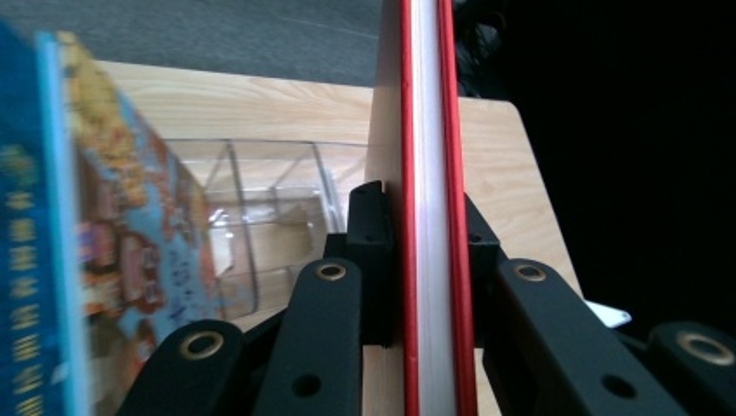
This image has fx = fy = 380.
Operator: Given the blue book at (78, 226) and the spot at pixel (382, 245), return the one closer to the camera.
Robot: spot at pixel (382, 245)
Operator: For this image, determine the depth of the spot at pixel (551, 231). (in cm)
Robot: 75.9
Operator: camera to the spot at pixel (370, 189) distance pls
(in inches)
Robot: 4.5
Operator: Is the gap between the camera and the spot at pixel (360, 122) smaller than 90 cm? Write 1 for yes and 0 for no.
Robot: 1
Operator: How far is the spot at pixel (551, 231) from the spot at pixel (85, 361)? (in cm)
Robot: 78.6
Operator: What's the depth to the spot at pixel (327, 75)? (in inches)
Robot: 57.3
